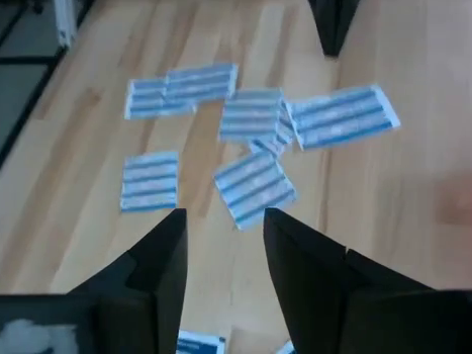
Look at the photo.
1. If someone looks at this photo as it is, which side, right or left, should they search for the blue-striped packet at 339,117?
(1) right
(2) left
(1) right
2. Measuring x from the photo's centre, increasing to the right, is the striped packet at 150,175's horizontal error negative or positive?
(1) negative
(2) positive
(1) negative
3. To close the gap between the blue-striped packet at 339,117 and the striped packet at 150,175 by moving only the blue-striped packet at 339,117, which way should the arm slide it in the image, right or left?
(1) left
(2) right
(1) left
